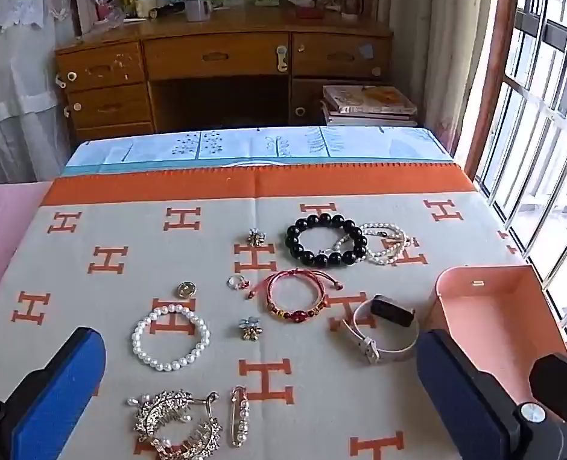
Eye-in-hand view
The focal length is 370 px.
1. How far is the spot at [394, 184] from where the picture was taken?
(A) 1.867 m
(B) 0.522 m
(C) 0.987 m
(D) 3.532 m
(B) 0.522 m
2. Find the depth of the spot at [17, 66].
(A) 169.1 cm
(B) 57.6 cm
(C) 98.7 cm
(C) 98.7 cm
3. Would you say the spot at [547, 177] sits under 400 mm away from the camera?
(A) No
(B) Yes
(A) No
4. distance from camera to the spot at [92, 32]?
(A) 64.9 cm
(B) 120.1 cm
(B) 120.1 cm
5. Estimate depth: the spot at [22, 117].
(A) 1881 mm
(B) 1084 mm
(B) 1084 mm
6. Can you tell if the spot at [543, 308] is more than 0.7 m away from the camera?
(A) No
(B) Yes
(A) No
